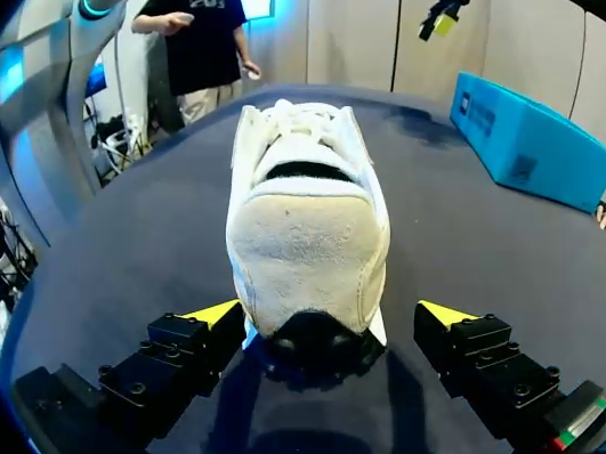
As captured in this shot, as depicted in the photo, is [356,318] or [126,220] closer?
[356,318]

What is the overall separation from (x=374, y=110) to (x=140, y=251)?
0.562 meters

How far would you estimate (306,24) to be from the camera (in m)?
1.367

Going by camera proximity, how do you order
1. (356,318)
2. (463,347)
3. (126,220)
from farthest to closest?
(126,220) → (356,318) → (463,347)

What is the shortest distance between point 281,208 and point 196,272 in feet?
0.534

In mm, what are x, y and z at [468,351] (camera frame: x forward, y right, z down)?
(58, 54, 43)

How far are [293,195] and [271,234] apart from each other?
0.013m

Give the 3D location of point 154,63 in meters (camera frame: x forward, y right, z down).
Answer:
(2.015, -1.906, -1.946)

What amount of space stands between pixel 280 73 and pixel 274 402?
2.152 m

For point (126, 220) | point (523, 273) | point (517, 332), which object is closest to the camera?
point (517, 332)

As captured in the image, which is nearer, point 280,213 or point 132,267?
point 280,213

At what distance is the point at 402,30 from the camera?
105.1 cm

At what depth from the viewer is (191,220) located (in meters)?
0.245

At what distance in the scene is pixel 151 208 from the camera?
26.6 centimetres

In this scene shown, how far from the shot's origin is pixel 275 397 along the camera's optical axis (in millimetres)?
122

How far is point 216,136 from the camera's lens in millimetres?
422

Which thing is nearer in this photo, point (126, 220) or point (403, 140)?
point (126, 220)

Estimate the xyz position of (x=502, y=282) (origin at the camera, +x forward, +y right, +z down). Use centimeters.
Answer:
(16.2, 18.3, 5.5)

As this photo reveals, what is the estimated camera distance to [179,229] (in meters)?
0.236

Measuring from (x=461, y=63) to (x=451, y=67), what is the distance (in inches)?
3.65

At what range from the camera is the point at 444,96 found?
1277mm

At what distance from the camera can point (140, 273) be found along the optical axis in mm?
194

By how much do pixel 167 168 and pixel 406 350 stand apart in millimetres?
401
